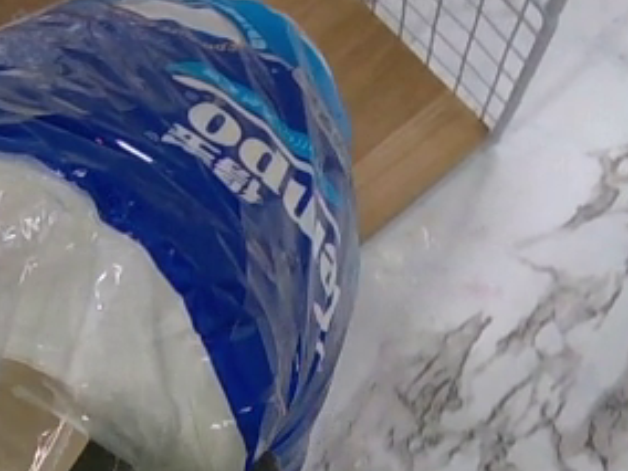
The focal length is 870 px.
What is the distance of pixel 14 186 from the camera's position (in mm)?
105

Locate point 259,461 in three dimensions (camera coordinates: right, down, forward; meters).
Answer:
(-0.008, 0.033, 0.126)

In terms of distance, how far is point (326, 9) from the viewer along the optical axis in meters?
0.302

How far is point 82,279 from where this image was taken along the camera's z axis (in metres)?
0.108

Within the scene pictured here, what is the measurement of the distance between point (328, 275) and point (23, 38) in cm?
6.4

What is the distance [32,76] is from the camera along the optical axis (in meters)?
0.127

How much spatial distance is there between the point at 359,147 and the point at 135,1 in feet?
0.413

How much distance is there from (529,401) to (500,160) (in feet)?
0.265

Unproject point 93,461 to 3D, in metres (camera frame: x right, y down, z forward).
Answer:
(-0.033, 0.034, 0.124)

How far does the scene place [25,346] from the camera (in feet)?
0.365

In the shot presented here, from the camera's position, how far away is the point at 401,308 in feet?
0.932

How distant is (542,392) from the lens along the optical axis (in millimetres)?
277

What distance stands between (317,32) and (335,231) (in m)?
0.153

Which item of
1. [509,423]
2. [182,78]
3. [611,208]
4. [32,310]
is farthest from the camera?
[611,208]

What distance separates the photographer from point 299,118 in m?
0.167

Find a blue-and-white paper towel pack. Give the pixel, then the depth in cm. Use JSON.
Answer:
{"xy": [96, 195], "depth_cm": 10.6}

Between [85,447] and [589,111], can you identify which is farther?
[589,111]
